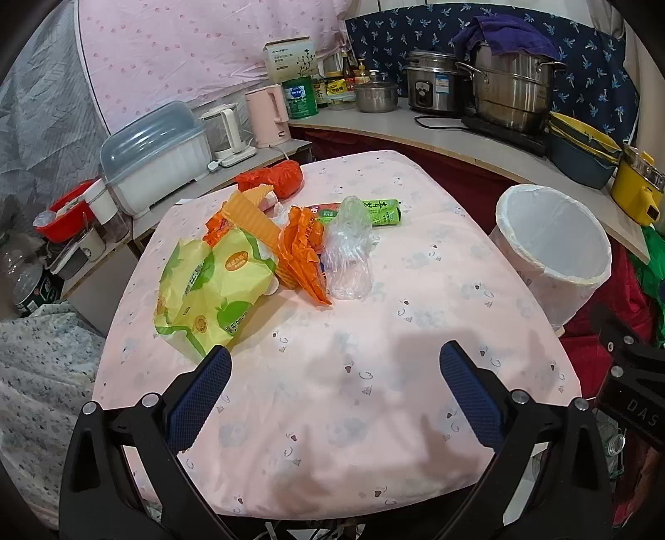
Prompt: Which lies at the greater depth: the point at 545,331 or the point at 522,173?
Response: point at 522,173

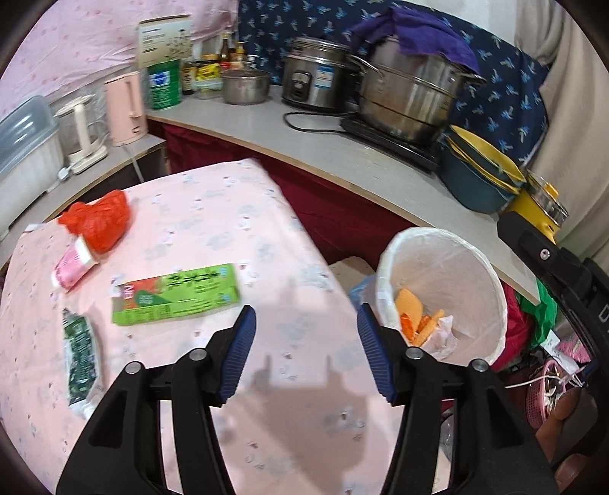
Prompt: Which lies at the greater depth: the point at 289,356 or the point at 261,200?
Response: point at 261,200

